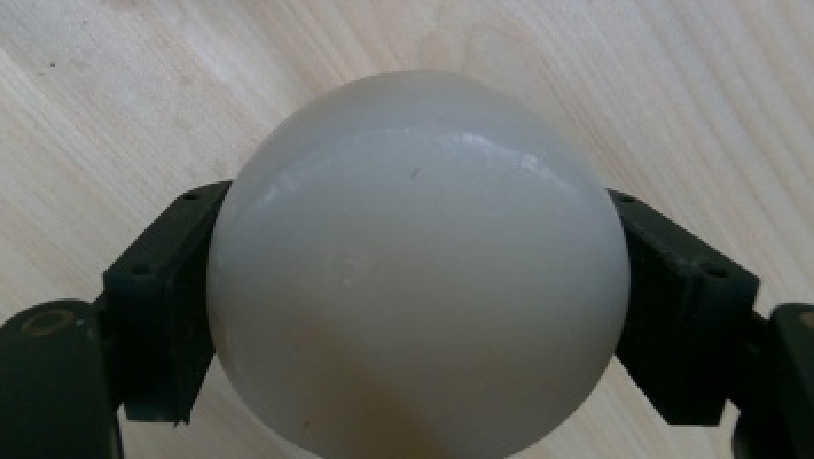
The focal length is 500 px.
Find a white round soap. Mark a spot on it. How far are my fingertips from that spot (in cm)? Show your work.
Where the fingertips would meet: pixel (398, 212), depth ~ 11.2 cm
White round soap: pixel (418, 271), depth ~ 7.0 cm
Forward = object depth - fingertip depth = 7.0 - 11.2 = -4.2 cm
Right of the fingertips ~ 0.0 cm
Down from the fingertips ~ 0.6 cm
Total distance = sqrt(forward**2 + right**2 + down**2) = sqrt((-4.2)**2 + 0.0**2 + 0.6**2) = 4.2 cm
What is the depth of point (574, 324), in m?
0.07
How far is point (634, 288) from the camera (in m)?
0.08
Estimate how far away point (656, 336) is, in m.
0.07
